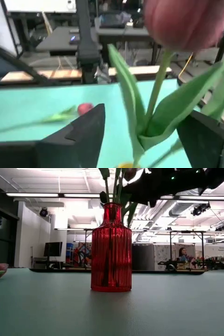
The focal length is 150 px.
Question: What's the front-to-back distance from point (x=9, y=133) to point (x=111, y=21), relative to the camera? Answer in cm. Number only.
Answer: 59

Question: Report the depth value at point (x=48, y=12). Answer in cm. Number only.
Answer: 289

Question: In terms of depth, which comes first from the camera: point (x=45, y=60) or point (x=66, y=75)?
Answer: point (x=66, y=75)

